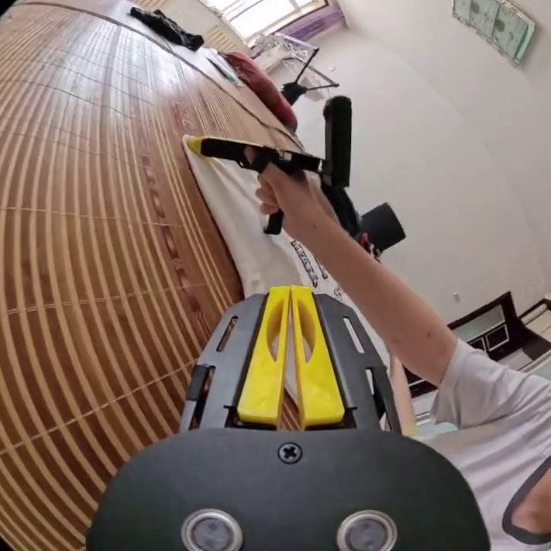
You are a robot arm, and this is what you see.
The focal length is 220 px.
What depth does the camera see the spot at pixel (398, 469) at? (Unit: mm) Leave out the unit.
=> 36
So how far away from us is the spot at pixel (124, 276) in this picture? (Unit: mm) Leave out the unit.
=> 176
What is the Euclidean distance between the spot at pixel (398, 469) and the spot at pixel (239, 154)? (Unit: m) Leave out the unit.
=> 0.413
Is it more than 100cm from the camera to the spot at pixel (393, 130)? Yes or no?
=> yes
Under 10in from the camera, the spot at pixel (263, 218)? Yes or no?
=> no
